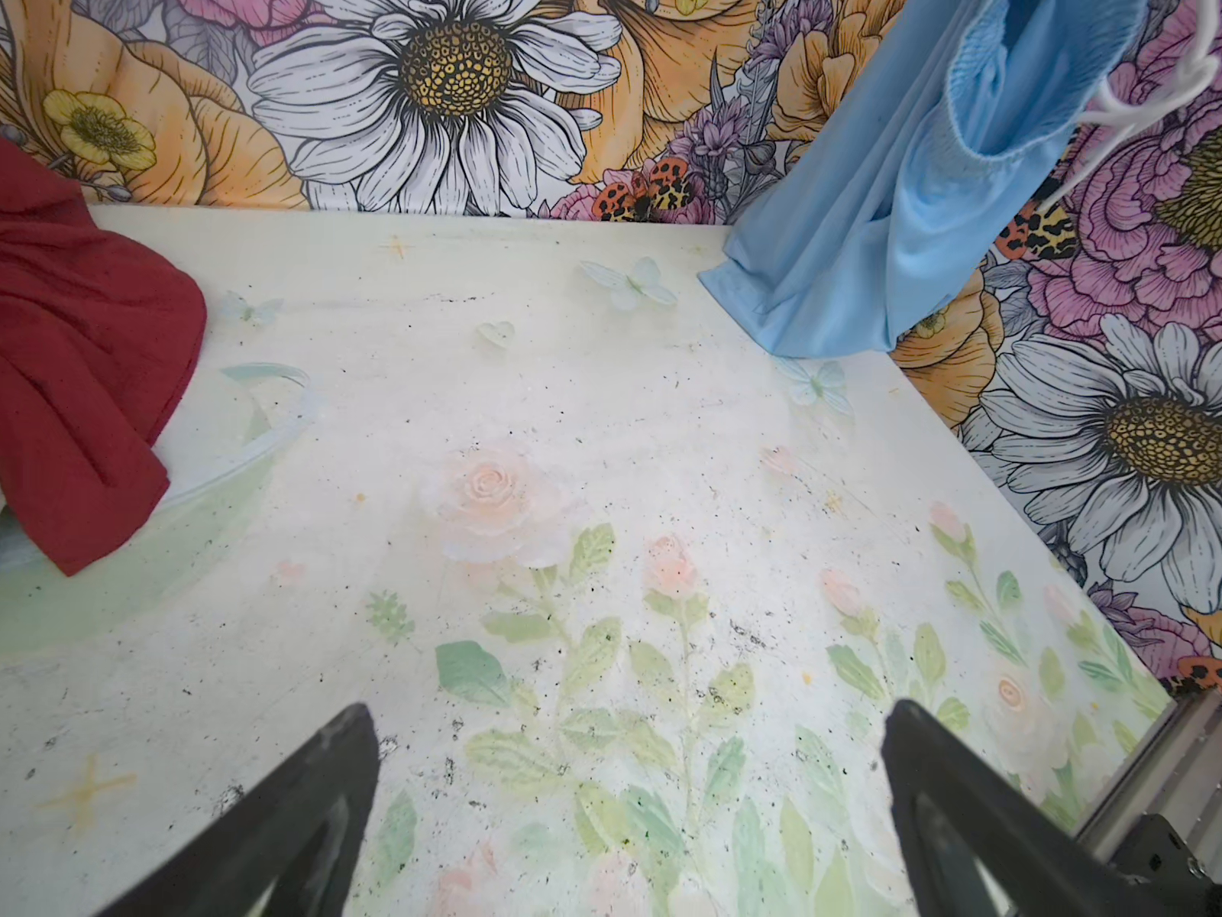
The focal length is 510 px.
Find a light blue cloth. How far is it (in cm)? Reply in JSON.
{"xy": [858, 246], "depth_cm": 53.5}
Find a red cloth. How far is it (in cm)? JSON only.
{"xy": [59, 316], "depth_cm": 31.7}
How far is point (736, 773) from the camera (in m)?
0.335
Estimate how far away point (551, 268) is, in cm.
56.9
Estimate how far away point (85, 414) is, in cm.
29.2
